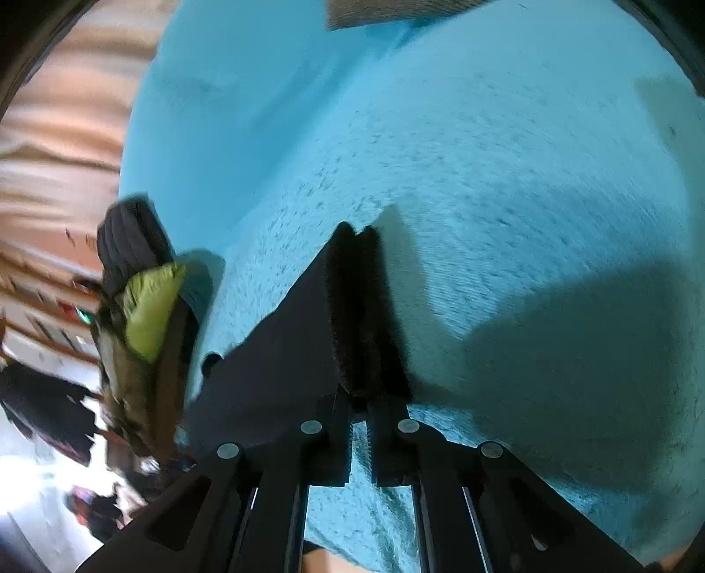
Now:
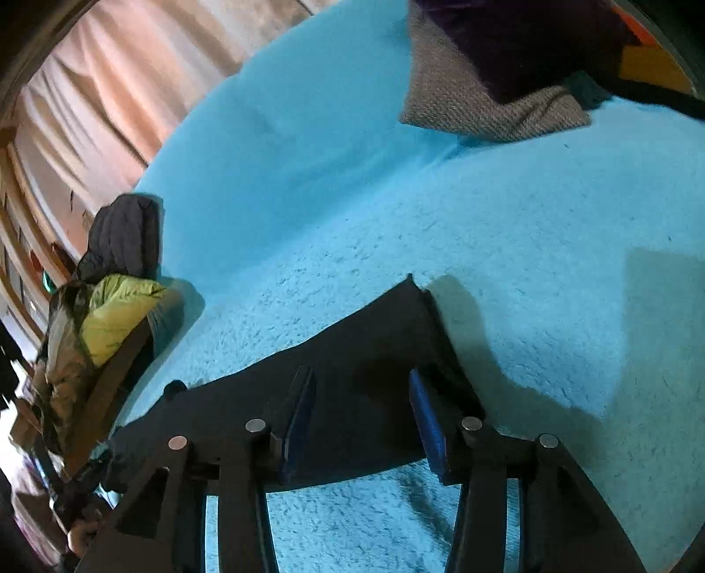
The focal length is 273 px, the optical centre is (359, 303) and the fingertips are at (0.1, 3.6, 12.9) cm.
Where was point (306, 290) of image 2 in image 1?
[288, 232]
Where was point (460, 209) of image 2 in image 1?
[407, 108]
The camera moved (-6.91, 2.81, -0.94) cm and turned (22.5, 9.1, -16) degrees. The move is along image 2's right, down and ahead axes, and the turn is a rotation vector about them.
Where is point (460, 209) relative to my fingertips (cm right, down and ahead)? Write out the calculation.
Same point in image 1: (407, 108)
Lens distortion: too large to triangulate
Depth by eye: about 28.5 cm
Right of the camera: about 11.6 cm
Down from the camera: about -10.8 cm
From the fingertips = (right, down, depth) - fingertips = (11.6, -10.8, 28.5) - (0.1, 3.6, 12.9) = (11.5, -14.4, 15.6) cm
Would the fingertips close on that exact spot? no
